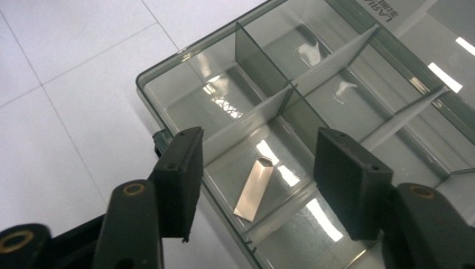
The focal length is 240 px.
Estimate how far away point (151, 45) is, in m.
0.176
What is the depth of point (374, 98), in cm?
16.5
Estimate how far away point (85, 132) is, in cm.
15.7
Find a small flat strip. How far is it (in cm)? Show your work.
Position in the image: (254, 188)
Edges: (242, 218), (266, 158)
Apparent size = √((266 − 242)² + (218 − 158)²) = 65 px
Physical size ≈ 3.8 cm
Depth = focal length × physical size / apparent size = 240 × 3.8 / 65 = 14.0 cm
